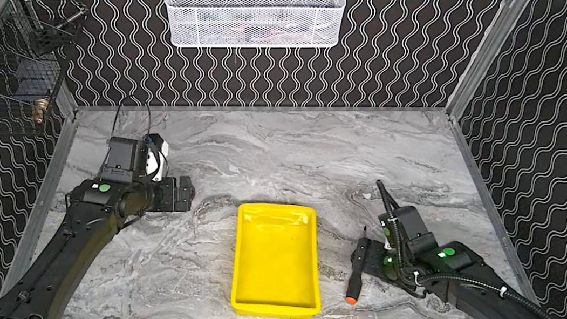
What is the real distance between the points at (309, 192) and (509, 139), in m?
0.520
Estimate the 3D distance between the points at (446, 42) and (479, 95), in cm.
19.2
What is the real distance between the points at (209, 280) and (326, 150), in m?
0.487
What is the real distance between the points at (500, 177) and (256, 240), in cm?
65.5
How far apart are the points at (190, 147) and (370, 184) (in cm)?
50.2
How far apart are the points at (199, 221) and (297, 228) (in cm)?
24.1
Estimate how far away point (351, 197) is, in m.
1.037
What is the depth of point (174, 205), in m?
0.741
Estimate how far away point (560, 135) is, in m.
1.227
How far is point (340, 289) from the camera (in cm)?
88.5
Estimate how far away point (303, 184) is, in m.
1.059
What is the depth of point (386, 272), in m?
0.735
